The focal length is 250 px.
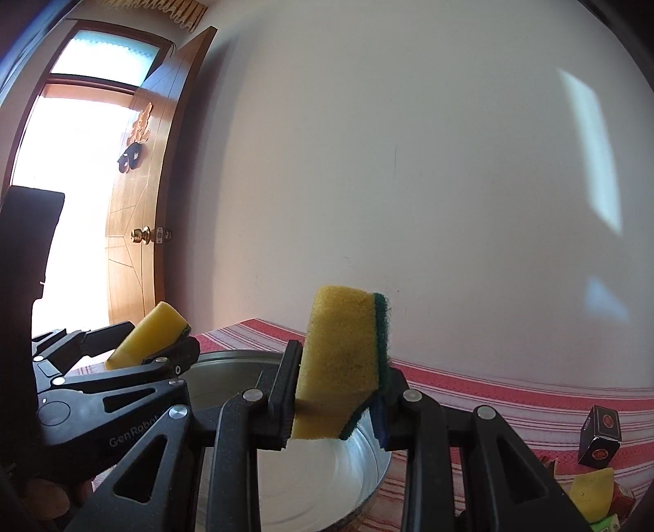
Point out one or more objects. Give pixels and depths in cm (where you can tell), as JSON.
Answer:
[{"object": "red-and-white striped cloth", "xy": [489, 392], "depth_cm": 33.2}, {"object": "small black box", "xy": [599, 435]}]

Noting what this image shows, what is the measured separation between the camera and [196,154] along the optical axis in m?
0.73

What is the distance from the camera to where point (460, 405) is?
1.000ft

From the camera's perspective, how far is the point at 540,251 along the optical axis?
307mm

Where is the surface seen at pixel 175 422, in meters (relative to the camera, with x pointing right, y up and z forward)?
(-0.049, -0.044, 0.059)

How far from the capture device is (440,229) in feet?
1.29

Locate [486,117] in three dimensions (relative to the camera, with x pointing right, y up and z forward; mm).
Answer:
(281, 298, 316)

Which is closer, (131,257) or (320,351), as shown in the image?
(320,351)

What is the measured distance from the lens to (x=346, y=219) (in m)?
0.48

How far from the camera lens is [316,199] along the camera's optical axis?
0.51 metres

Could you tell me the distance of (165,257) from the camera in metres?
0.77

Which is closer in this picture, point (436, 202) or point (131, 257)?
point (436, 202)

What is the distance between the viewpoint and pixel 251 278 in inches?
24.70

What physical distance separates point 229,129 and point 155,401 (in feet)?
2.63

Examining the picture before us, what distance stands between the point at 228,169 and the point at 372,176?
44.6 cm

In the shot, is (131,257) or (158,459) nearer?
(158,459)

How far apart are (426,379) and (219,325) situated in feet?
2.00

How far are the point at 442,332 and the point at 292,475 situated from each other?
13.32 inches
